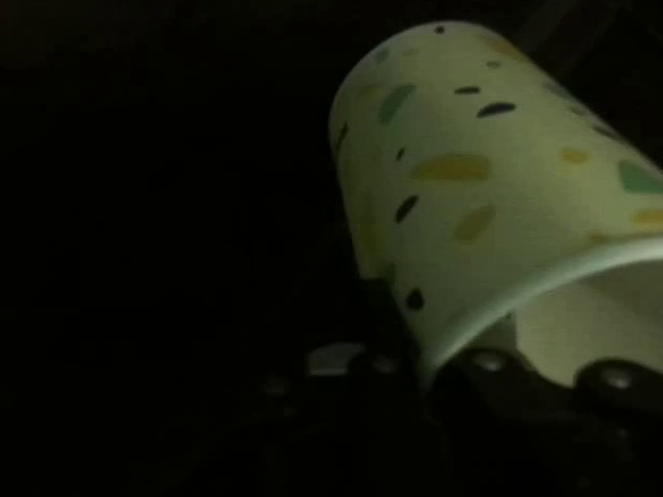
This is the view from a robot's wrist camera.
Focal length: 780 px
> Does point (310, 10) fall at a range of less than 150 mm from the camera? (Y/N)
N
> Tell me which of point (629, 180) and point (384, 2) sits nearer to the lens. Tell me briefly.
Closer: point (629, 180)
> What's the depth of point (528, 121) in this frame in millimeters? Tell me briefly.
The camera is 167 mm from point (528, 121).
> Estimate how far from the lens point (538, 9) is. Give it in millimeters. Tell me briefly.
I'd estimate 254 mm.
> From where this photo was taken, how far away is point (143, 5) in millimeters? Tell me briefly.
Depth: 201 mm.
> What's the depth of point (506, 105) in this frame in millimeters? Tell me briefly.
174 mm.
